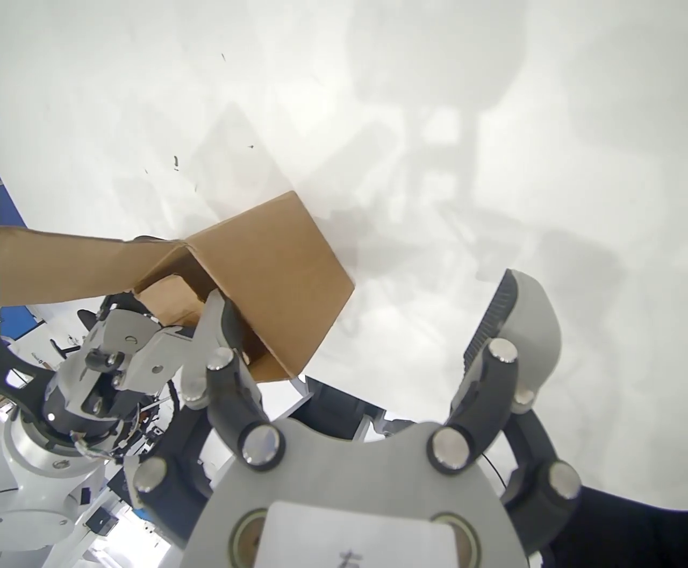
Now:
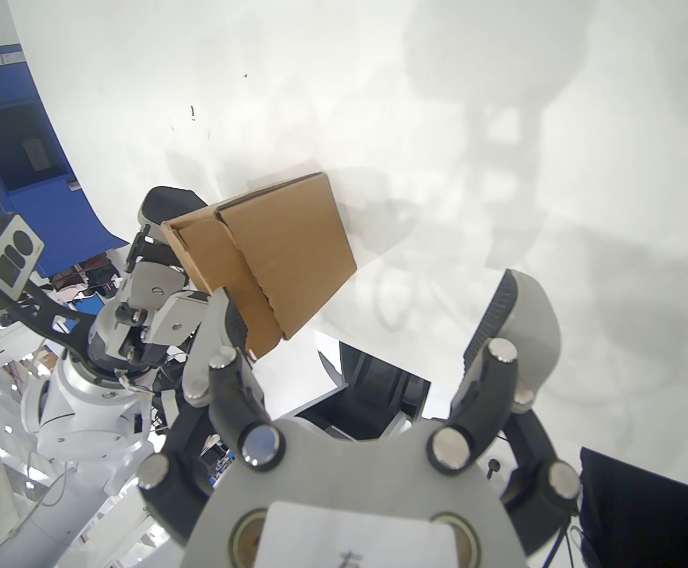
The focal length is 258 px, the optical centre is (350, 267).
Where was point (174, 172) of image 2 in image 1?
[144, 212]
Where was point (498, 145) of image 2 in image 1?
[511, 266]
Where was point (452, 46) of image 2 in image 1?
[484, 181]
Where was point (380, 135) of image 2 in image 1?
[400, 236]
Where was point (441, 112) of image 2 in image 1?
[464, 231]
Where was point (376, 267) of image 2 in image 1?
[379, 336]
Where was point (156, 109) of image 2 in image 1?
[124, 147]
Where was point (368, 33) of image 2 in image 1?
[402, 147]
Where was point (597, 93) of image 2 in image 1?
[602, 244]
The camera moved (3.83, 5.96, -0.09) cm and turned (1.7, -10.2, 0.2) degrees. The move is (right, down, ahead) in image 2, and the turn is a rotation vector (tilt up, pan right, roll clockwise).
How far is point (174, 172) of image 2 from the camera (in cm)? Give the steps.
Same point in image 1: (144, 212)
Lens distortion: too large to triangulate
Estimated depth ≈ 26.8 cm
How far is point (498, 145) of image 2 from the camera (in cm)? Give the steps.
Same point in image 1: (511, 266)
Lens distortion: small
Corrected for the turn = (511, 266) rotated by (-1.7, 10.2, -0.2) degrees = (584, 273)
Parallax in y = 273 - 145 = 128 px
Pixels from centre = 273 - 267 = 6 px
Depth = (focal length × move down - pixels from centre × move ahead) / parallax = (258 × 5.96 - 6 × (-0.09)) / 128 = (1537.68 - (-0.54)) / 128 = 1538.22 / 128 = 12.0 cm
